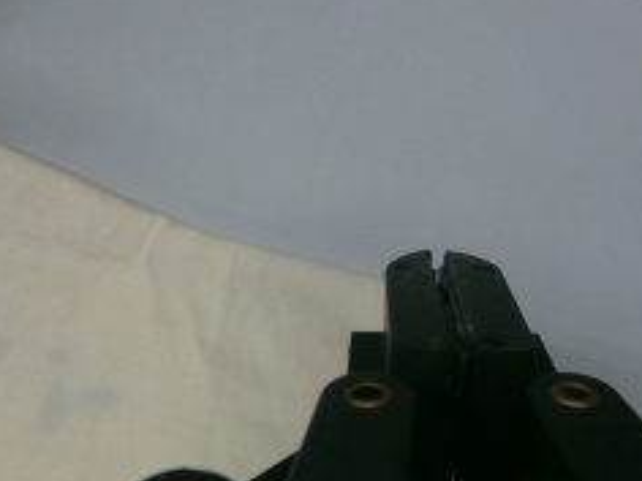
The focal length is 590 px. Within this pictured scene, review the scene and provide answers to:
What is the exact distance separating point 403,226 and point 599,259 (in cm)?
6.1

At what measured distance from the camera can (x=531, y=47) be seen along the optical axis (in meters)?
0.228

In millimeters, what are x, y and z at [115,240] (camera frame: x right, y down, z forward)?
(-70, 0, 214)

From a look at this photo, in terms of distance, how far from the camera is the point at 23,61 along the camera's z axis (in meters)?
0.294

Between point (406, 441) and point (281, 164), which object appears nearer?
point (406, 441)

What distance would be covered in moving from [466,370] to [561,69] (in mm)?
180

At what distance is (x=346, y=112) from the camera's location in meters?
0.228

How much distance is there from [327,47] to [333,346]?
0.139 metres

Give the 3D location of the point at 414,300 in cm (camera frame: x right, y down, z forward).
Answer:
(1.4, 0.9, 8.9)

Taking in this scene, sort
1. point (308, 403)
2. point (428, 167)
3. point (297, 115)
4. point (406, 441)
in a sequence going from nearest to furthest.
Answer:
point (406, 441) → point (308, 403) → point (428, 167) → point (297, 115)

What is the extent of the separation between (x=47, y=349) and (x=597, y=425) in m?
0.175

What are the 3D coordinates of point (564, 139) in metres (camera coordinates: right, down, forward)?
(0.084, -0.035, 0.198)

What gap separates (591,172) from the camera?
0.188 m

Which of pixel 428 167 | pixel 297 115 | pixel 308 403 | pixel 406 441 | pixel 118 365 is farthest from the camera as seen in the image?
pixel 297 115

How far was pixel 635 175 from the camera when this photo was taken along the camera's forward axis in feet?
0.602

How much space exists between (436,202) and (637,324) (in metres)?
0.073

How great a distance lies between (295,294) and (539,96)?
0.380ft

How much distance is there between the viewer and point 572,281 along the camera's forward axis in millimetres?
167

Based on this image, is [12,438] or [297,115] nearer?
[12,438]

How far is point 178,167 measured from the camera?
0.230 m

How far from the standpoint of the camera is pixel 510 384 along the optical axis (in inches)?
2.88

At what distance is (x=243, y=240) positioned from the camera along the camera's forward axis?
202mm

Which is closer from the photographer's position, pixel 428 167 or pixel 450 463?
pixel 450 463
